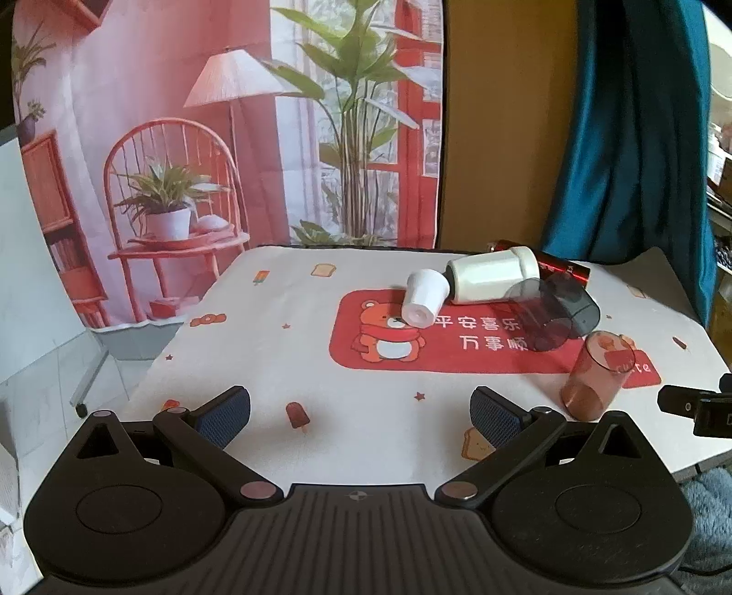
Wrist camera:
**Question:** The small white cup at x=428, y=288: how long, in cm? Round it. Answer in JSON.
**Answer:** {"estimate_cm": 8}

**Question:** please estimate depth for the small white cup at x=428, y=288
Give it in cm. Round it. Answer in JSON.
**Answer:** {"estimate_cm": 45}

**Question:** The small white cup at x=428, y=288 — how wide is it in reality, in cm? Round it. Answer in JSON.
**Answer:** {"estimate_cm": 5}

